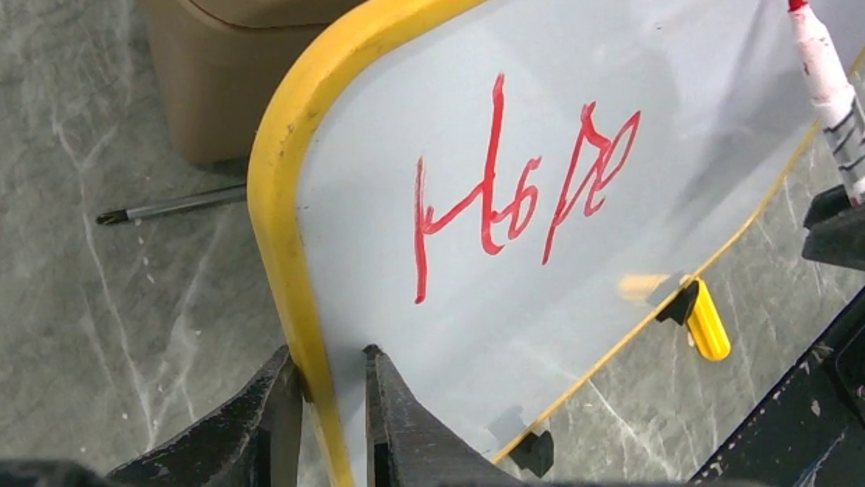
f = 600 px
Question: Would the left-right distance between the word at 521,208 and the marker at 833,92 start shrinking if the word at 521,208 rolled toward the right of the picture?
Answer: yes

Question: If the image is covered over from the top downward, is the word at 521,208 hidden before the marker at 833,92?
Answer: no

Question: To tow the word at 521,208 over to the marker at 833,92, which way should the robot drag it, right or left?
Answer: right

Question: Suppose the image is mirrored top-to-bottom; is the marker at 833,92 then positioned lower in it than the word at 521,208?
Answer: yes

